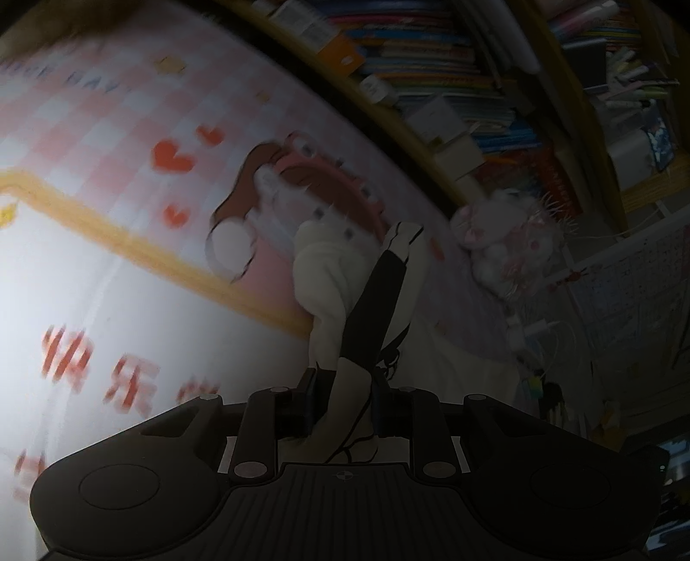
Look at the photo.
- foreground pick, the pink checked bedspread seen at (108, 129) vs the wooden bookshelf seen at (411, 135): The pink checked bedspread
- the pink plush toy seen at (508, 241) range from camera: 47.2 cm
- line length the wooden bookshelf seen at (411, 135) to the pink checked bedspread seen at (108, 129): 43.5 cm
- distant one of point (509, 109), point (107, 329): Point (509, 109)
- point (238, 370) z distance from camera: 17.1 cm
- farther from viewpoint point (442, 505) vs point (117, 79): Point (117, 79)
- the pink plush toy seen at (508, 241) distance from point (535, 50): 33.7 cm
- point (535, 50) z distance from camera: 33.1 cm
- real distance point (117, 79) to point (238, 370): 24.7 cm
